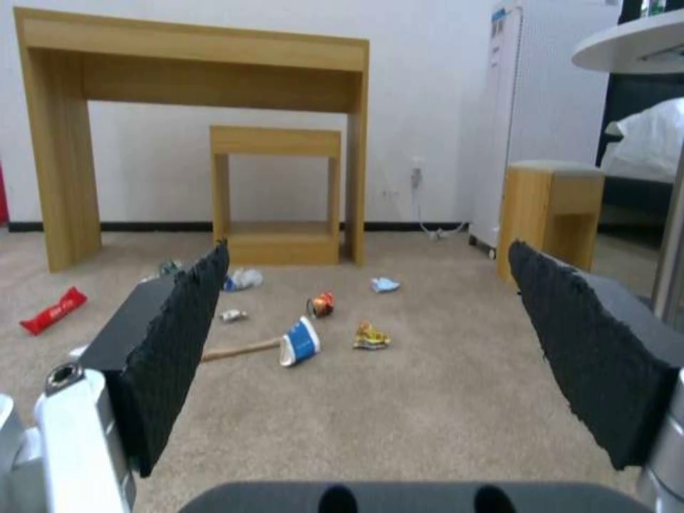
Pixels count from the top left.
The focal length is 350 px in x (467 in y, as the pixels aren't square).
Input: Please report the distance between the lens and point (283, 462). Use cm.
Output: 65.7
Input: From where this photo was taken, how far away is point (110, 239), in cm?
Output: 188.9
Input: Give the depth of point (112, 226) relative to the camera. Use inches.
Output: 79.4
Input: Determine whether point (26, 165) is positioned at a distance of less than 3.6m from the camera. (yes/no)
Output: yes
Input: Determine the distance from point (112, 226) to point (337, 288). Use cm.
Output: 149.1
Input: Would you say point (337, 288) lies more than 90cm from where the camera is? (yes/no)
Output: yes
